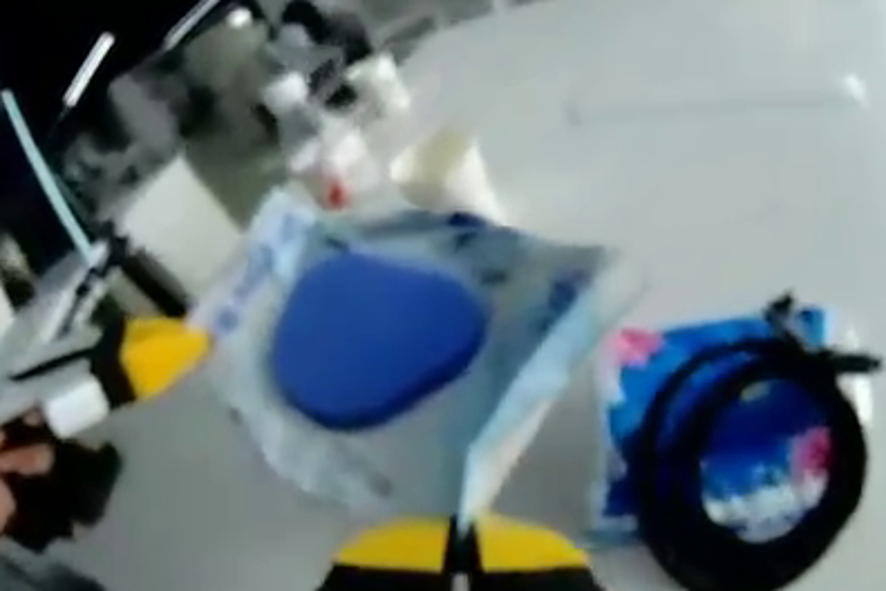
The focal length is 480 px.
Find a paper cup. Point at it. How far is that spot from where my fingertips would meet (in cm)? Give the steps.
Where the fingertips would meet: at (492, 503), depth ~ 12.8 cm
Paper cup: at (435, 186), depth ~ 30.5 cm
Ahead = object depth - fingertip depth = 30.5 - 12.8 = 17.7 cm
Right of the fingertips ~ -2.3 cm
Down from the fingertips ~ -13.5 cm
Distance = sqrt(ahead**2 + right**2 + down**2) = sqrt(17.7**2 + (-2.3)**2 + (-13.5)**2) = 22.4 cm
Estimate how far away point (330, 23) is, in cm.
259.0
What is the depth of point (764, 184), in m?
0.28
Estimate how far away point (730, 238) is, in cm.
26.2
